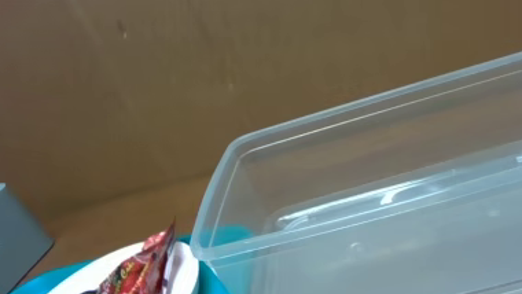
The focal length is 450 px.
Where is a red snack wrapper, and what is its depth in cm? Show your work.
Position in the image: (133, 286)
Opposite edges: (107, 277), (166, 286)
Size in pixels = sqrt((166 - 107)^2 + (286 - 277)^2) = 60 px
True size: about 5.2 cm
Distance = focal length * true size / size in pixels = 450 * 5.2 / 60 = 39.0 cm
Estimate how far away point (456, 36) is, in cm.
56.5
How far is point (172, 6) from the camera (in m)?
0.554
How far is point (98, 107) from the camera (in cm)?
62.1
